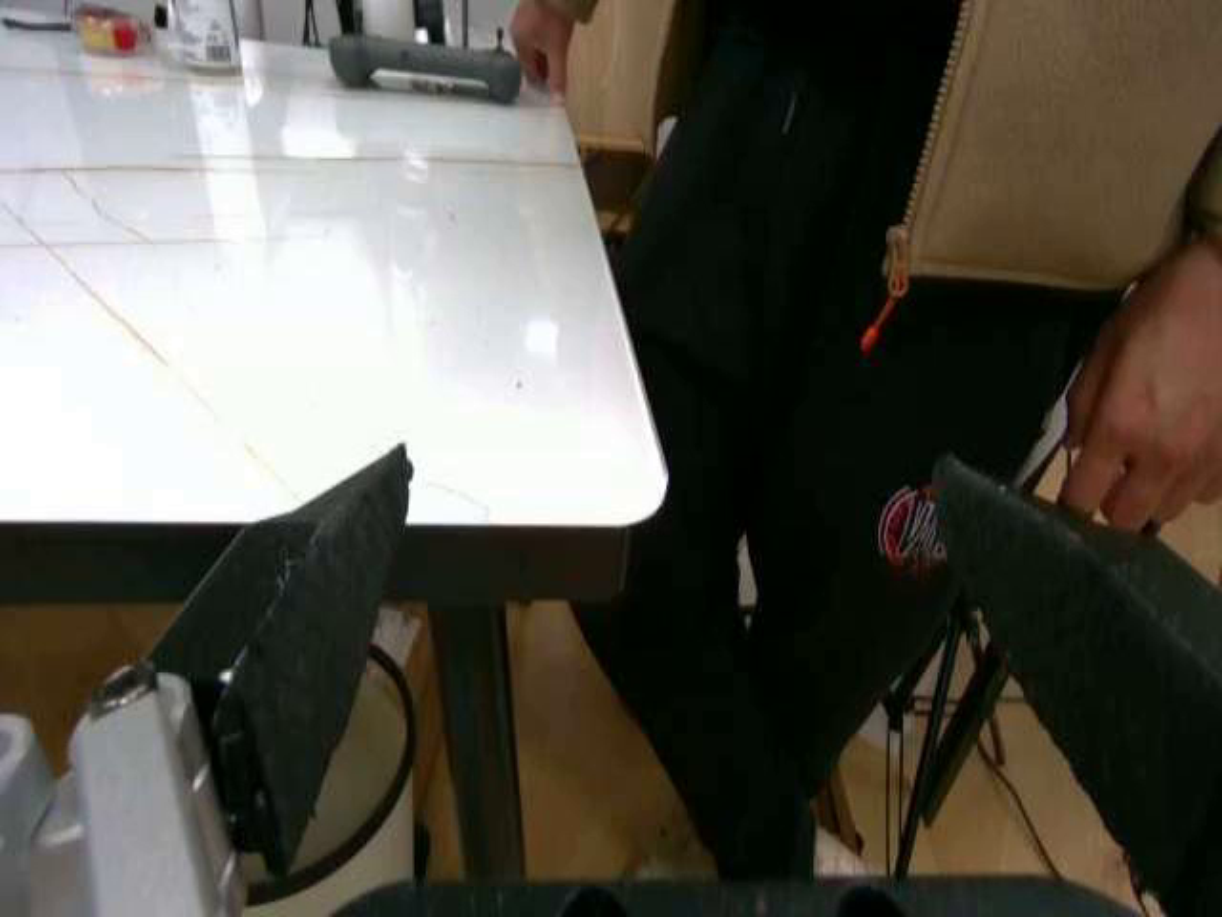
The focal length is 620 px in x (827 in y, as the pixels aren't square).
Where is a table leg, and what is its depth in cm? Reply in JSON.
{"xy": [468, 635], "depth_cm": 32.6}
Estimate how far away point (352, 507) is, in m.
0.096
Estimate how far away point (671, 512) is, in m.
0.550
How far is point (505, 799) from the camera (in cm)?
40.8
